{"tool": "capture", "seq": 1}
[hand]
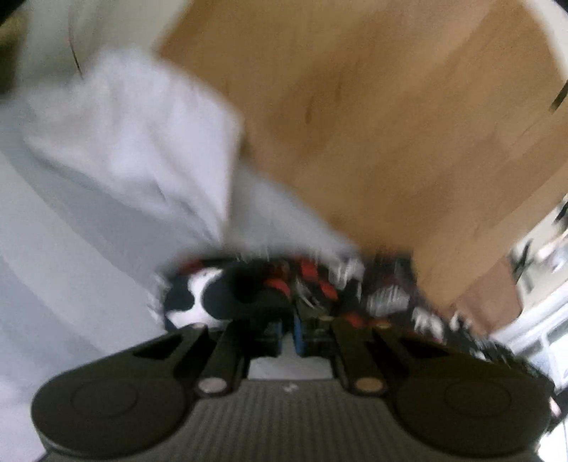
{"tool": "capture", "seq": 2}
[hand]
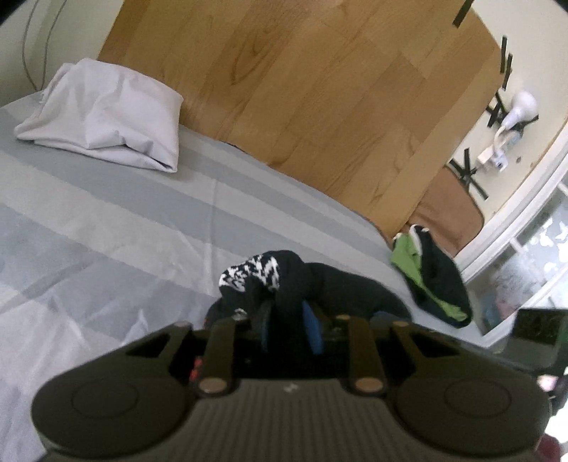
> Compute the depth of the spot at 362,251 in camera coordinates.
441 millimetres
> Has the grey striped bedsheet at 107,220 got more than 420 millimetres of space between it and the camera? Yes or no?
no
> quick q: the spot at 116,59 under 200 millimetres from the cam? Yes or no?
no
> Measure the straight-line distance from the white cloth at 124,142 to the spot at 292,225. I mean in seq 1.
239 millimetres
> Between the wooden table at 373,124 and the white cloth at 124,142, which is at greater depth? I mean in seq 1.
the wooden table
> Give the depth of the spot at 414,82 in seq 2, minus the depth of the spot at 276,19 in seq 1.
161 millimetres
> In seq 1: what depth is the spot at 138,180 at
194 millimetres
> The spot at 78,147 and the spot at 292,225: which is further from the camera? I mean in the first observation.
the spot at 292,225
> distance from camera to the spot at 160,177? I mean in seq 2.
259 millimetres
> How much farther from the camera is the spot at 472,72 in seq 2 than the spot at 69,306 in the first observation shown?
268 millimetres
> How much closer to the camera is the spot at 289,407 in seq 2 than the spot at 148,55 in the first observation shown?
238 millimetres
